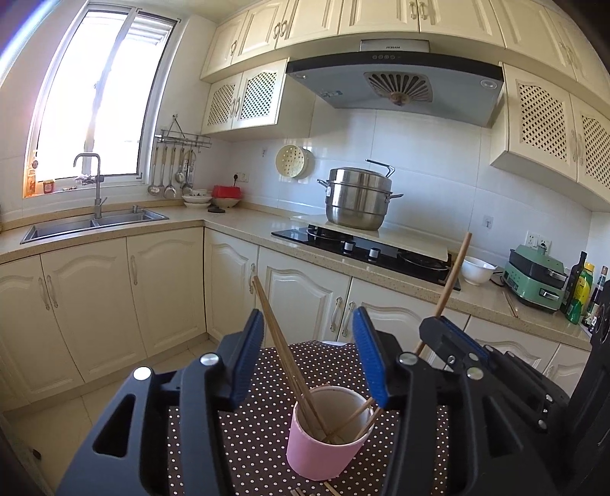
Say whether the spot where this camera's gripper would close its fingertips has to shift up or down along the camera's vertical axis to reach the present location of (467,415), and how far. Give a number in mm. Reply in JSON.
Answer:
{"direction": "down", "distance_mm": 21}

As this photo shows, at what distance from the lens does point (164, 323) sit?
1.055m

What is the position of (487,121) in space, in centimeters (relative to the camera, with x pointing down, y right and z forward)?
(-65.6, 88.7, 75.0)

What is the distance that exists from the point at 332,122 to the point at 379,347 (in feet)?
4.856

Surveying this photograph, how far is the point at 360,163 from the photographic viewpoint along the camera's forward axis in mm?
1253

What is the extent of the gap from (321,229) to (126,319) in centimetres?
104.8

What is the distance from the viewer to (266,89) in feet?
3.664

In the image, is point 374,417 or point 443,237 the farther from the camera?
point 443,237

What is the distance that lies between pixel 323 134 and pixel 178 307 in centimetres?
133.6

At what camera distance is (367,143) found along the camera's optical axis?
1.204m

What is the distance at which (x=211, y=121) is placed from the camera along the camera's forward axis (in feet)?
4.624

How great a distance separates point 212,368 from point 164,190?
170.0cm

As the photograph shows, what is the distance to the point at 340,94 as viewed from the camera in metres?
1.046

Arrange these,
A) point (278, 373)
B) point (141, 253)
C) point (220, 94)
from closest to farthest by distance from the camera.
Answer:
point (278, 373)
point (141, 253)
point (220, 94)

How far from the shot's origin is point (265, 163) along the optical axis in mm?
1617

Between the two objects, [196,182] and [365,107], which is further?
[196,182]

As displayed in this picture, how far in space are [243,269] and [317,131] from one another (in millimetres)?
977

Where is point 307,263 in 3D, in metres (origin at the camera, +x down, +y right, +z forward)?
(0.030, 0.002, 0.850)

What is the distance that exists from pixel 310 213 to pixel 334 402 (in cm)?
134.0

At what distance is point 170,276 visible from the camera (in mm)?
1046

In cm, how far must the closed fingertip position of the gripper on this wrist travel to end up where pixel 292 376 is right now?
11.8

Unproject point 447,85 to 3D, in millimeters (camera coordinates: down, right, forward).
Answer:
(-680, 558, 624)

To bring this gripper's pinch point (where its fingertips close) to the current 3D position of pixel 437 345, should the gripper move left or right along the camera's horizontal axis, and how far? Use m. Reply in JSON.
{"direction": "right", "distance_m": 0.083}

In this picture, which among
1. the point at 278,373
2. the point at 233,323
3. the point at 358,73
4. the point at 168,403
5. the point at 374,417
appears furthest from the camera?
the point at 233,323

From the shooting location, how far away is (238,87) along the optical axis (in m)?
1.227

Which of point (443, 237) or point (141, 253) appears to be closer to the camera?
point (141, 253)

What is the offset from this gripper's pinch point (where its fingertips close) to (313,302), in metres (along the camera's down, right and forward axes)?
(0.140, 0.023, 0.737)
